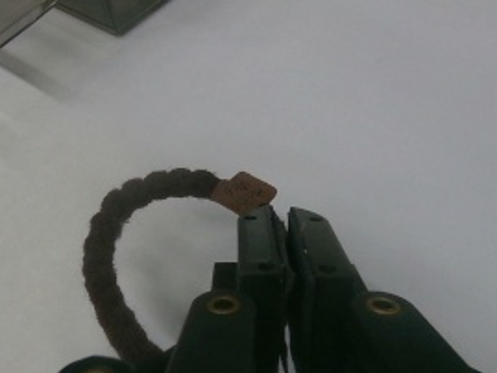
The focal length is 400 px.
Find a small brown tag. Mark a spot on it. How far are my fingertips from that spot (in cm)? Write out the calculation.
Where the fingertips would meet: at (271, 244), depth ≈ 11.2 cm
Small brown tag: at (248, 192), depth ≈ 11.4 cm
Ahead = object depth - fingertip depth = 11.4 - 11.2 = 0.2 cm
Right of the fingertips ≈ -0.6 cm
Down from the fingertips ≈ -1.5 cm
Total distance = sqrt(ahead^2 + right^2 + down^2) = sqrt(0.2^2 + (-0.6)^2 + (-1.5)^2) = 1.6 cm
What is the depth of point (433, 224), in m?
0.166
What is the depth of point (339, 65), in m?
0.217
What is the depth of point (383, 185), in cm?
17.7
